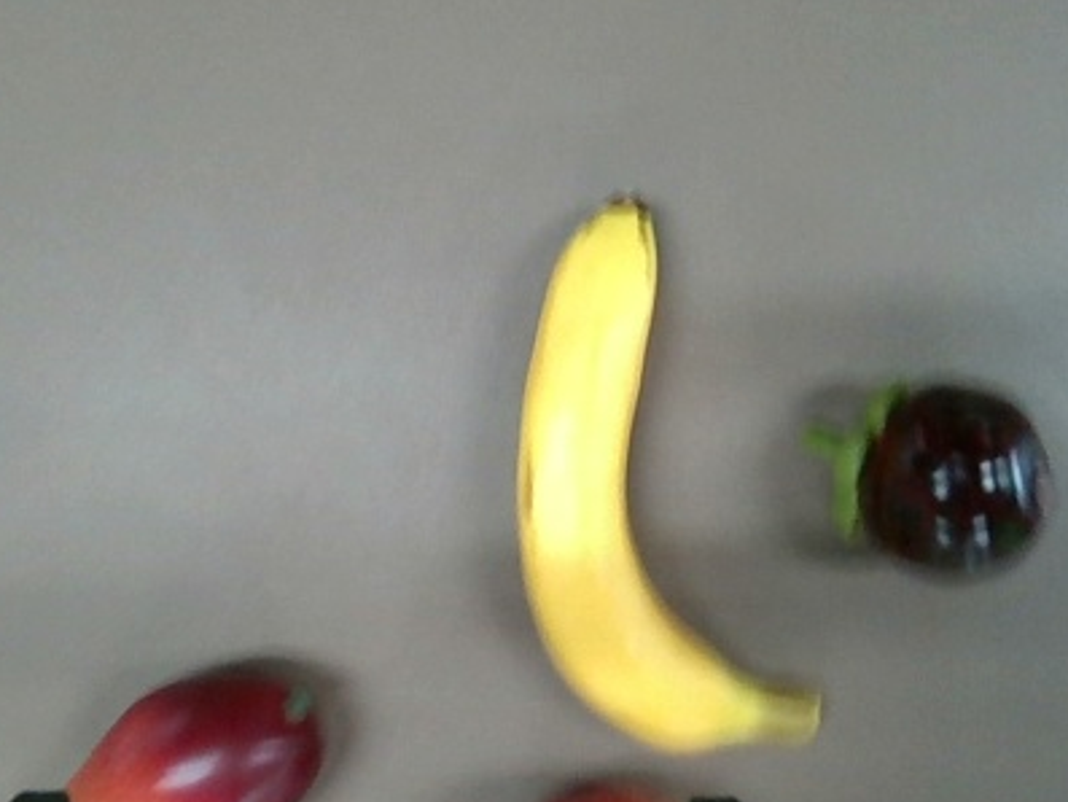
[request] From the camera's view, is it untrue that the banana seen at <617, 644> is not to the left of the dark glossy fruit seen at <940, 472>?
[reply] yes
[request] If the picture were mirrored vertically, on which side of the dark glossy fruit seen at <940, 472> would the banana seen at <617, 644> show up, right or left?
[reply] left
